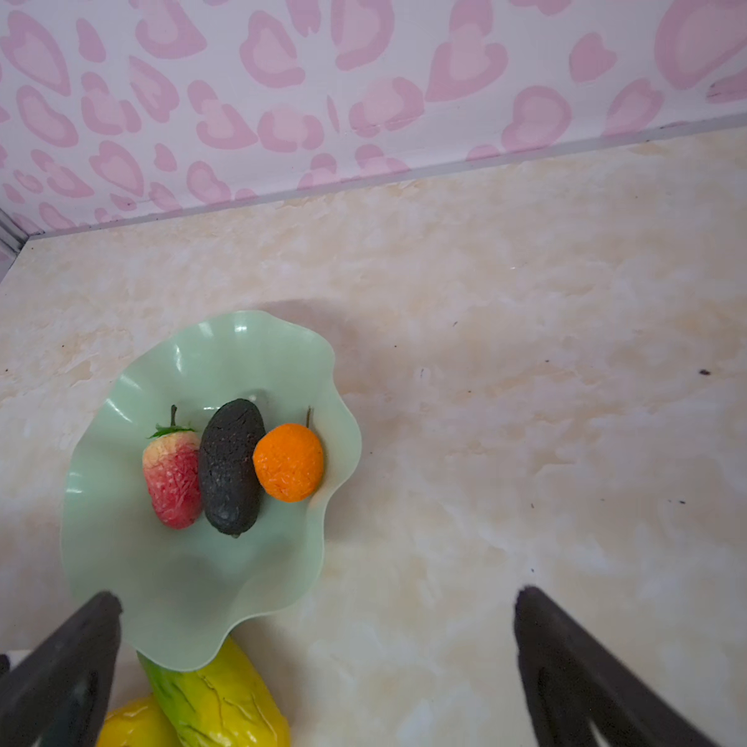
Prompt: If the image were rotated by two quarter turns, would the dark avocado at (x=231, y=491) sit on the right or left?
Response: right

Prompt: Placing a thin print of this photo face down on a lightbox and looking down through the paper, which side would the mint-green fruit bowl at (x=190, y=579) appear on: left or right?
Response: right

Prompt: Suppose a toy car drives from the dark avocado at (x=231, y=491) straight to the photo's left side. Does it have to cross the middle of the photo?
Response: no

